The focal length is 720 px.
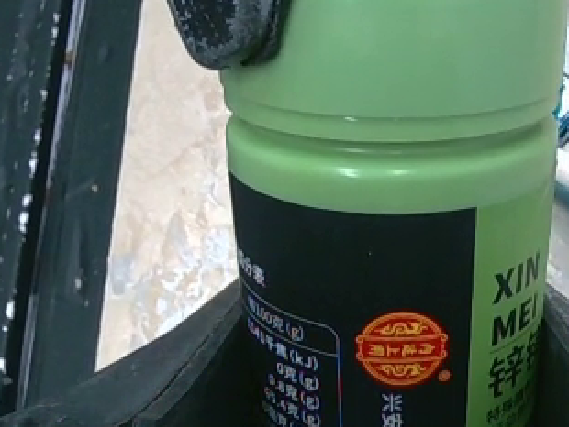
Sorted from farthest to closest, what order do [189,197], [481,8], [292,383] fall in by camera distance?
[189,197] → [292,383] → [481,8]

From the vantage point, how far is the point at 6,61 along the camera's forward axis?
1.219ft

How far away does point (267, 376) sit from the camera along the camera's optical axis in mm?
111

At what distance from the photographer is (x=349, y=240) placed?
0.304 feet

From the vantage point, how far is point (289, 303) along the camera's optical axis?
10.1 cm

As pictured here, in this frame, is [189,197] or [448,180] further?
[189,197]

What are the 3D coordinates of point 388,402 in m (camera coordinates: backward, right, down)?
(-0.100, 0.014, 0.026)

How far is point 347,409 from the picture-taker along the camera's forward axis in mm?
102

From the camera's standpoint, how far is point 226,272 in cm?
31.9

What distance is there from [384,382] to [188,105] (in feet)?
0.858

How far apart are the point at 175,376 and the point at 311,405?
0.022m

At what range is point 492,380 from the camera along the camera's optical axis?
3.99 inches

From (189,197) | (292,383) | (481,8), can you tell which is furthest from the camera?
(189,197)

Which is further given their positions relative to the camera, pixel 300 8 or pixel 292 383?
pixel 292 383

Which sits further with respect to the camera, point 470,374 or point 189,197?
point 189,197

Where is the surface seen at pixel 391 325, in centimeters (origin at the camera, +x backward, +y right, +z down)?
(-9.6, 1.4, 1.5)

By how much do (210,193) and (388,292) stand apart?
24.1cm

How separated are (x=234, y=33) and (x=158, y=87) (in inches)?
10.84

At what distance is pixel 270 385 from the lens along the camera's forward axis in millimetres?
111

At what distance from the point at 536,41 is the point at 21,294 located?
30.1cm

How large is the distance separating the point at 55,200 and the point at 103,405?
283 millimetres

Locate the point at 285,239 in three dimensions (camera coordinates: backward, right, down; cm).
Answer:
(-9.8, 0.0, 0.3)

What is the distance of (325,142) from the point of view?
9.1cm
